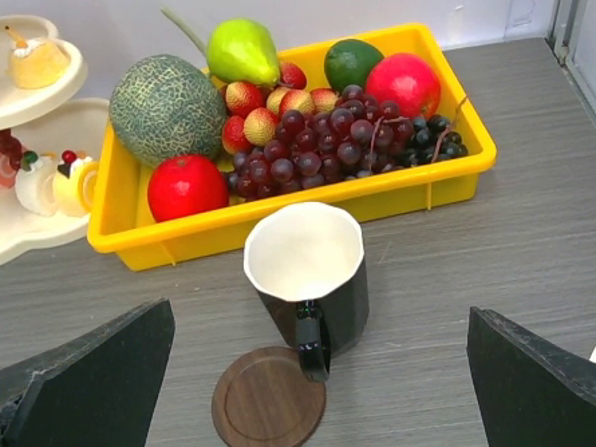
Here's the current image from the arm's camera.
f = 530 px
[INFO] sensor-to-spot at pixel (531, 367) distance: 3.9in
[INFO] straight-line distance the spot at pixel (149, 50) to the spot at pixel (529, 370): 27.9in
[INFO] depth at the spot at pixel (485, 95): 23.9in
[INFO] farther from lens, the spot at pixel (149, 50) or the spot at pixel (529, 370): The spot at pixel (149, 50)
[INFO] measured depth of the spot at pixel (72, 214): 22.6in
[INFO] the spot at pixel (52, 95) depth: 19.8in
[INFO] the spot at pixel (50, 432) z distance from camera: 3.4in
